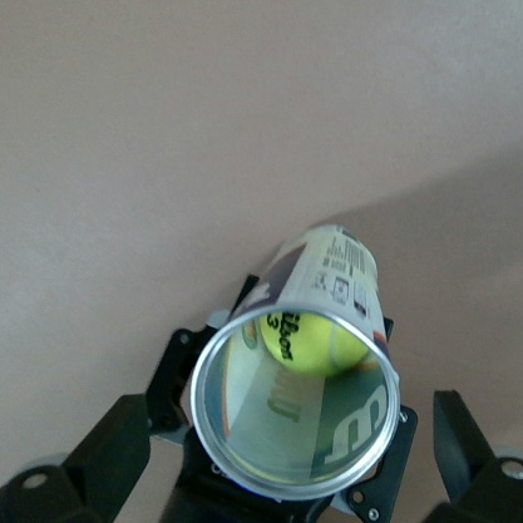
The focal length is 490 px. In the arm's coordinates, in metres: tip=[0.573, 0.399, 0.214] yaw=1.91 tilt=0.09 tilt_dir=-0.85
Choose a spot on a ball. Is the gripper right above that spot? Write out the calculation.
Ball: at (315, 341)
Where the gripper would land: (314, 318)
Offset right in the image ~ 0.000 m
Offset up in the image ~ -0.013 m
Image right, in the arm's axes = (cos(yaw), sin(yaw)) = (cos(1.91), sin(1.91)) = (-0.333, 0.943)
Image up, in the arm's axes = (-sin(yaw), cos(yaw)) = (-0.943, -0.333)
Move = offset right * image right + offset up * image up = 0.000 * (-0.333, 0.943) + (-0.013) * (-0.943, -0.333) = (0.012, 0.004) m
New position = tip + move = (0.573, 0.399) + (0.012, 0.004) = (0.585, 0.403) m
Distance to move = sqrt(0.012**2 + 0.004**2) = 0.013 m
Lined up (within 0.02 m)? 0.013 < 0.02, so yes
